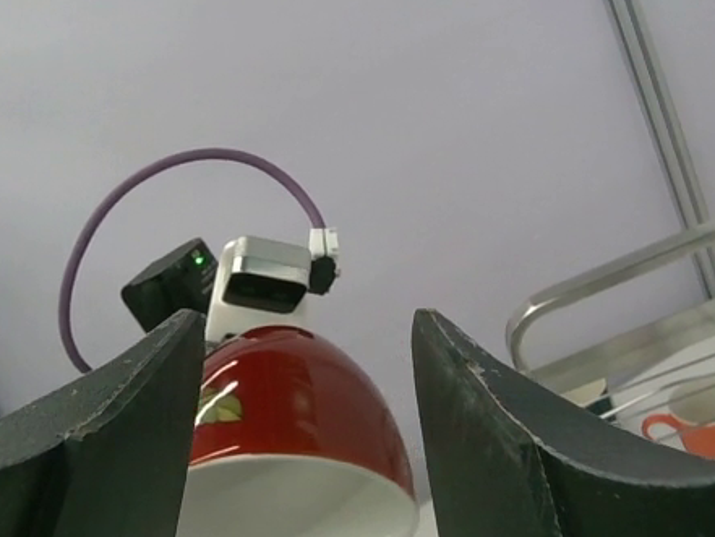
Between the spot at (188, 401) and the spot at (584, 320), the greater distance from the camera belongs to the spot at (584, 320).
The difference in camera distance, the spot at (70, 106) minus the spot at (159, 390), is 0.636 m.
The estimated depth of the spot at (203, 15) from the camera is 0.751 m.
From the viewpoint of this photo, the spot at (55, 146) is 0.750 m away.
